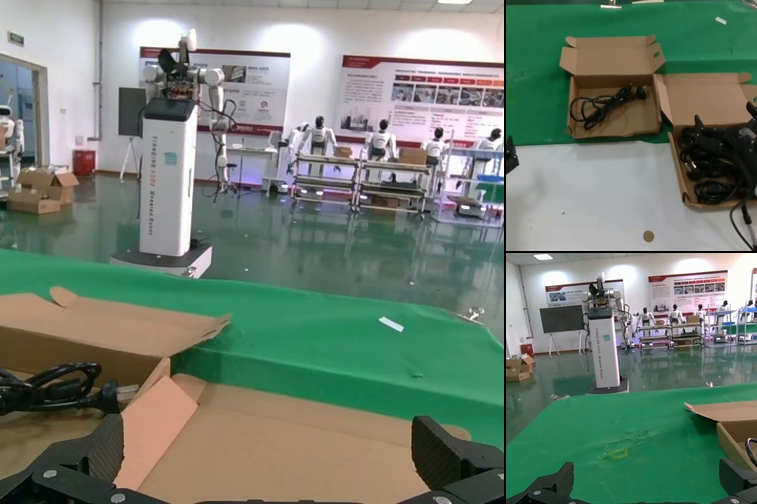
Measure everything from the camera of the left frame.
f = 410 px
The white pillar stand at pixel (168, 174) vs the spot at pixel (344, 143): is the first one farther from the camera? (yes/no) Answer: no
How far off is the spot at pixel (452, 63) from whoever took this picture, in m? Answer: 5.986
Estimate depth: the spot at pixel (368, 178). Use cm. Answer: 600.3
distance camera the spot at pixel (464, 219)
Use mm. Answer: 5871
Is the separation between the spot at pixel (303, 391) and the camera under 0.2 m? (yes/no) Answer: no
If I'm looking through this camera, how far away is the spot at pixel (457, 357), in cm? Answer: 57.8
